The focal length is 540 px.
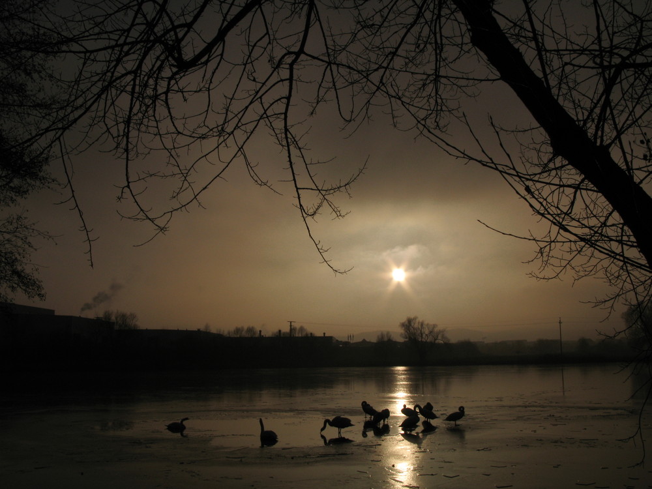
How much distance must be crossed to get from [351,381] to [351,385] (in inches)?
141

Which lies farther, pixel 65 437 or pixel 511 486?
pixel 65 437

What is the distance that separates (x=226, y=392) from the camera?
21328 millimetres

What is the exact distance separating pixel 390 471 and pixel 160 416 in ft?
26.3

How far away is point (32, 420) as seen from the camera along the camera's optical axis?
1259cm

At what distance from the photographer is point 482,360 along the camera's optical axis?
6369cm

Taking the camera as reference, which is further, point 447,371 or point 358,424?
point 447,371

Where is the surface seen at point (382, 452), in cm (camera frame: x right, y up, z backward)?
(92, -341, -880)

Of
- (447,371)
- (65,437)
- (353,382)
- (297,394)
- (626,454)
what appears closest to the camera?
(626,454)

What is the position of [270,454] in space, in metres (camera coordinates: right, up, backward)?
(-0.89, -3.38, -8.66)

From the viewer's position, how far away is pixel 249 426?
1187 cm

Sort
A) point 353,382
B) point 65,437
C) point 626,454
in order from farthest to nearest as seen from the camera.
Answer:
point 353,382, point 65,437, point 626,454

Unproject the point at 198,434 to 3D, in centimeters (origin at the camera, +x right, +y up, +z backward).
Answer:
(-254, -378, -1070)

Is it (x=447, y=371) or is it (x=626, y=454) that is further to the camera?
(x=447, y=371)

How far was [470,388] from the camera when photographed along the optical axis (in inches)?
907

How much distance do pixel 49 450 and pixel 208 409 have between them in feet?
21.0

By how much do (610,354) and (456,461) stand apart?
254 ft

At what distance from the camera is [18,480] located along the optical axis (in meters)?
6.89

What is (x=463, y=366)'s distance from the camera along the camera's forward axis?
55938 millimetres

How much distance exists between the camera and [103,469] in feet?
24.7

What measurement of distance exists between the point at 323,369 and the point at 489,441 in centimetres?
4038

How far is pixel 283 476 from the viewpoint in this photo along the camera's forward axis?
711 centimetres

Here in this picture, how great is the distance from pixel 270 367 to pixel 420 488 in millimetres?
45974
